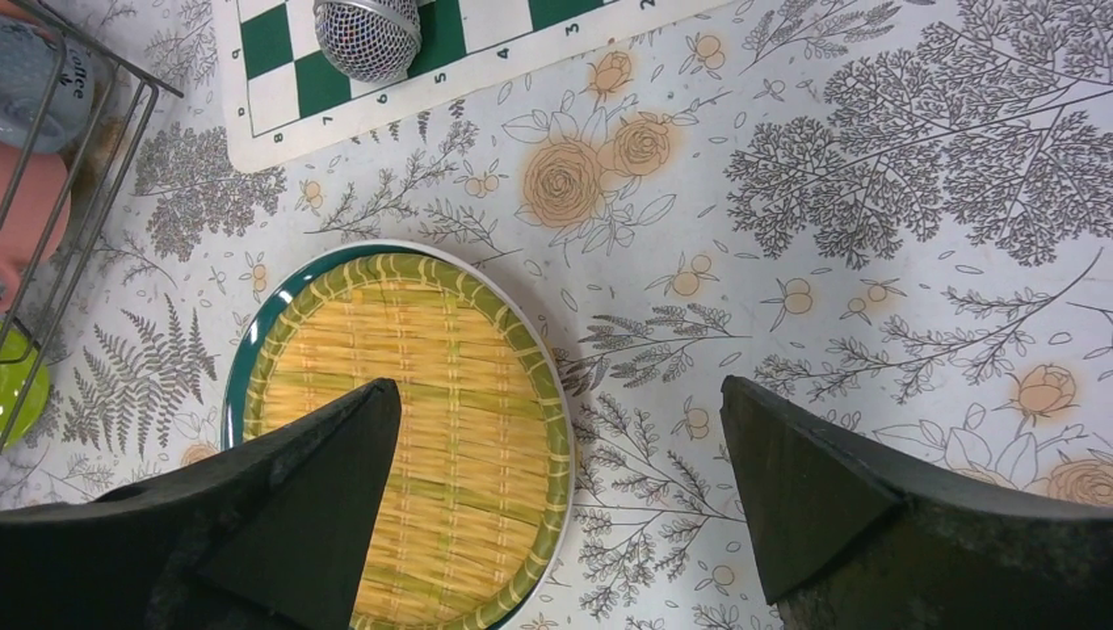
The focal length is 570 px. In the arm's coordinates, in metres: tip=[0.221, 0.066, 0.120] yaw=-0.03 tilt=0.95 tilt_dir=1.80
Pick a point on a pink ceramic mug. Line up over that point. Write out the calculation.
Pink ceramic mug: pixel (43, 176)
Where the gripper would land: (649, 367)
Error right in the image ≈ -0.354 m
Error up in the image ≈ 0.110 m
Image right, in the arm's axes = (cos(yaw), sin(yaw)) = (cos(-0.03), sin(-0.03)) = (1.000, -0.030)
Image up, in the arm's axes = (-sin(yaw), cos(yaw)) = (0.030, 1.000)
Move = error right * image right + error up * image up = -0.354 * (1.000, -0.030) + 0.110 * (0.030, 1.000) = (-0.351, 0.121) m
Target = tip + move = (0.221, 0.066) + (-0.351, 0.121) = (-0.130, 0.187) m
Distance to move = sqrt((-0.351)^2 + 0.121^2) = 0.371 m
Already lined up (within 0.02 m)? 0.371 >= 0.02, so no
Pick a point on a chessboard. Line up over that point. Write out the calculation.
Chessboard: pixel (299, 108)
Where the gripper would land: (649, 367)
Error right in the image ≈ -0.203 m
Error up in the image ≈ 0.147 m
Image right, in the arm's axes = (cos(yaw), sin(yaw)) = (cos(-0.03), sin(-0.03)) = (1.000, -0.030)
Image up, in the arm's axes = (-sin(yaw), cos(yaw)) = (0.030, 1.000)
Move = error right * image right + error up * image up = -0.203 * (1.000, -0.030) + 0.147 * (0.030, 1.000) = (-0.199, 0.153) m
Target = tip + move = (0.221, 0.066) + (-0.199, 0.153) = (0.022, 0.219) m
Distance to move = sqrt((-0.199)^2 + 0.153^2) = 0.251 m
Already lined up (within 0.02 m)? 0.251 >= 0.02, so no
